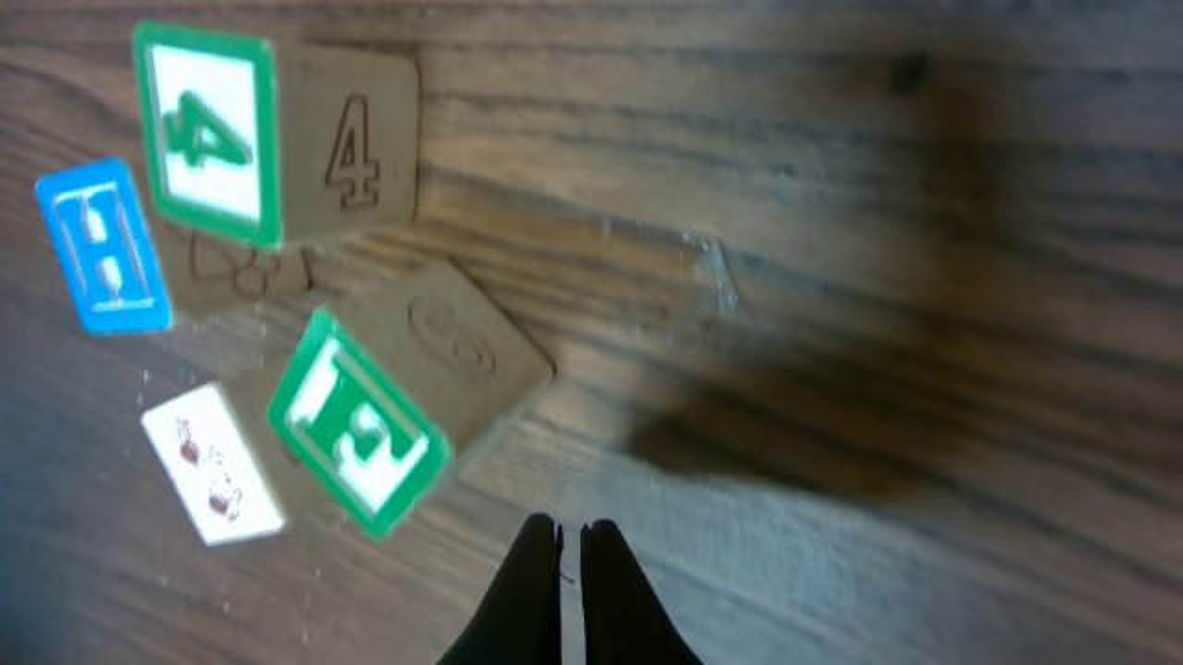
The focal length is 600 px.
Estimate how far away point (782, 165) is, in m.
0.09
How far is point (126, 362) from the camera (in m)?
0.17
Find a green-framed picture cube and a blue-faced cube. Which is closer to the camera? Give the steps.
Green-framed picture cube: at (281, 120), depth ≈ 8.3 cm
Blue-faced cube: at (154, 276), depth ≈ 10.4 cm
Depths: 8.3 < 10.4
Answer: green-framed picture cube
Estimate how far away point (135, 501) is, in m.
0.20
